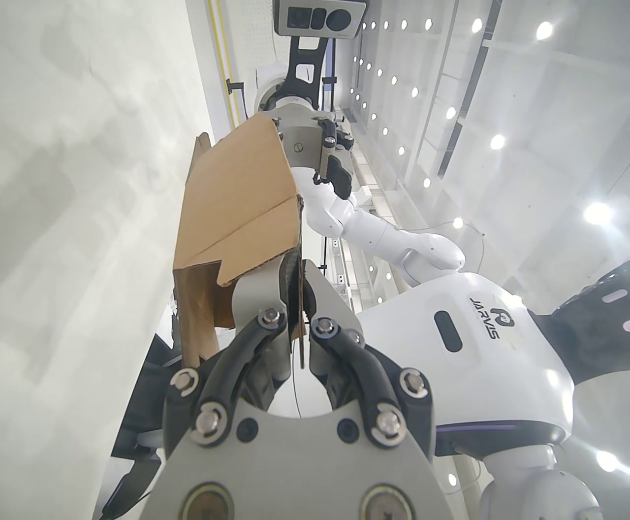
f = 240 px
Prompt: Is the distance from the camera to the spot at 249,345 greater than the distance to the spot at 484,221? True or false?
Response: false

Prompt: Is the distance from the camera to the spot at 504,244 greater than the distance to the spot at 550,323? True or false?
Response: true

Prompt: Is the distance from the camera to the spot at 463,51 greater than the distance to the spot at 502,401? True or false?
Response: true

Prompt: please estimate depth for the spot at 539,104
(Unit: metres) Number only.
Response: 2.92

